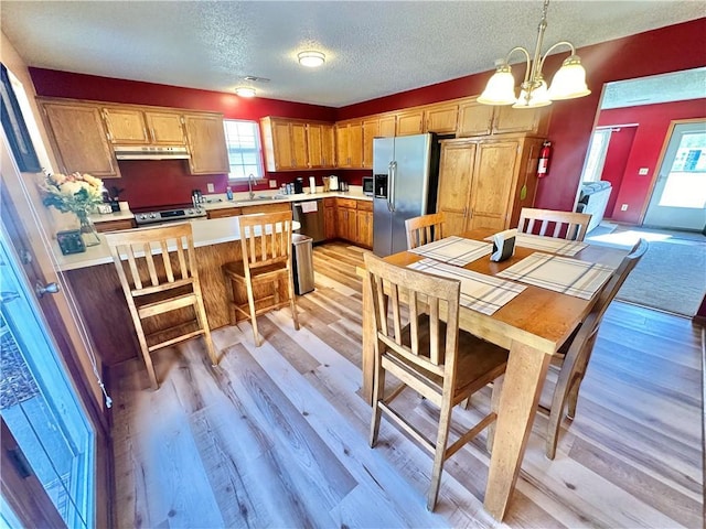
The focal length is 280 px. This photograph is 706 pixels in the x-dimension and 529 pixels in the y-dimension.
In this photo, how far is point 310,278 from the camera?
3.25 metres

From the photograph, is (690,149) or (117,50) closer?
(117,50)

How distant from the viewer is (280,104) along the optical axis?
4.82 metres

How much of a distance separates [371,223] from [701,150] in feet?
21.8

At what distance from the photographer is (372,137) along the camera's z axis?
4684mm

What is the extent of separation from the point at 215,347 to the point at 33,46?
3.17 m

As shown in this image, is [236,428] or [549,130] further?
[549,130]

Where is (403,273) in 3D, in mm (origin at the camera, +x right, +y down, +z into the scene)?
(183, 34, 1013)

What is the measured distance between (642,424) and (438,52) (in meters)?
3.37

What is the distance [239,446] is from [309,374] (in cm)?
62

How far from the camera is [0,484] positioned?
597 mm

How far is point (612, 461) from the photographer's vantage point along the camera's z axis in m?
1.42

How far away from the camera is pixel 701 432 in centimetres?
156

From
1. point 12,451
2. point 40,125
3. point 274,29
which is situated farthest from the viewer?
point 40,125

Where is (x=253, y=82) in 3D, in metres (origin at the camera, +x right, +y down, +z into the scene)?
(-1.33, -2.44, 3.72)

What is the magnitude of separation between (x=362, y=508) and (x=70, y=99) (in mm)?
4747

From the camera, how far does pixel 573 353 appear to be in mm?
1266

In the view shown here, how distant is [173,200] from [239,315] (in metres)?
2.54

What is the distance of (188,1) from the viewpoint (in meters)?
1.85

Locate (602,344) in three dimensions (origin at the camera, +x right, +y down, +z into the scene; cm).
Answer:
(205, 66, 228)

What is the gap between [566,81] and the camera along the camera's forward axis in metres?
1.37

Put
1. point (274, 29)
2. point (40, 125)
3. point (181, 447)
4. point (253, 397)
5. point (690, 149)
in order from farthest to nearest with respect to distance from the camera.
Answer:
point (690, 149) > point (40, 125) > point (274, 29) > point (253, 397) > point (181, 447)

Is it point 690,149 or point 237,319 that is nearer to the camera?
point 237,319
